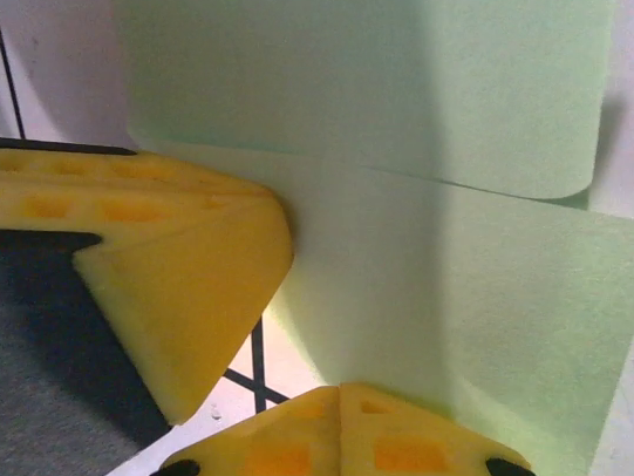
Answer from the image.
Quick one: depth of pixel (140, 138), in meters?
0.117
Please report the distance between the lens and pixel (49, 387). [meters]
0.067
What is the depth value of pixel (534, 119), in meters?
0.063
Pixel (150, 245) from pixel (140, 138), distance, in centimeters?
6.0
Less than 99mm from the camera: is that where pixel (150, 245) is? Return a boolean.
True
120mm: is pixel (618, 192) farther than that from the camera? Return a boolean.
False
